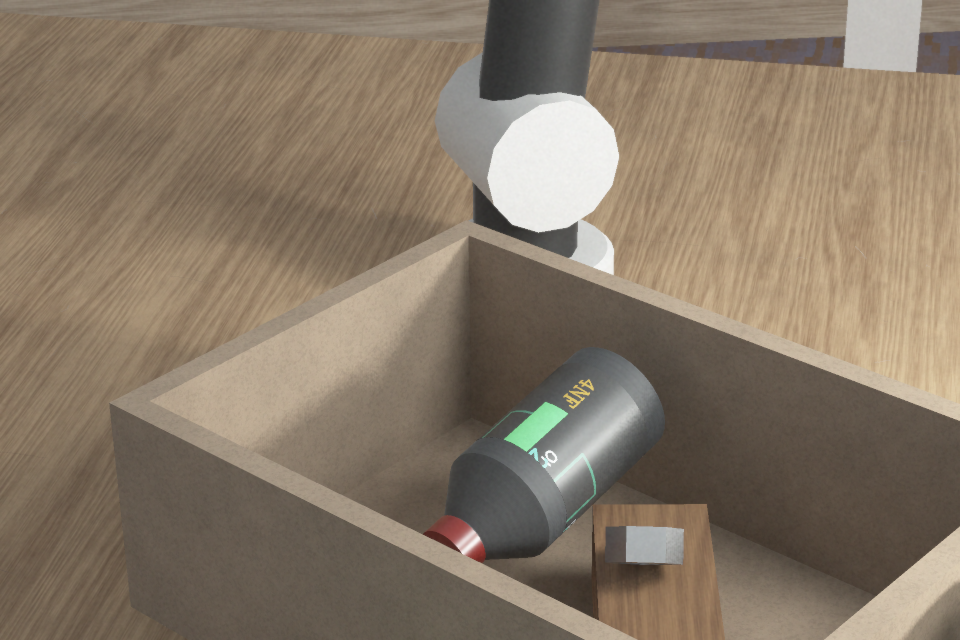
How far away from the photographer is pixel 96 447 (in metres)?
1.261

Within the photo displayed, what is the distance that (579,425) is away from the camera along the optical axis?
1.093 m

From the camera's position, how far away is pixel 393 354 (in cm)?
120.5

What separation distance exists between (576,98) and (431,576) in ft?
1.485

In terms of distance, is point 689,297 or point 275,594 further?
point 689,297

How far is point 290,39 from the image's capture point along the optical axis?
1813mm

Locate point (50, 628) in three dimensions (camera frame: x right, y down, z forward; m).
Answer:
(-0.215, 0.154, 1.111)

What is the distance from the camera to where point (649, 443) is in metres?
1.127

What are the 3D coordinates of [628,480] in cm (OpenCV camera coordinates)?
(8.1, 8.7, 121.1)

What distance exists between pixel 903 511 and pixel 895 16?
1473 millimetres

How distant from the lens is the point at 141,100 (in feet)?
5.593

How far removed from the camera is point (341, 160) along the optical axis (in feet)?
5.258

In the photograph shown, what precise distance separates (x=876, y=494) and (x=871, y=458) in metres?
0.020

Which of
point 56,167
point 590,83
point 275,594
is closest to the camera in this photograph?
point 275,594

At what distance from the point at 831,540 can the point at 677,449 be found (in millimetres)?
99

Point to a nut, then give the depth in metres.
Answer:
(644,545), 1.038 metres

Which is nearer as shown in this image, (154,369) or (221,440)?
(221,440)

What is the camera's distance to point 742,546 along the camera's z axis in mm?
1162
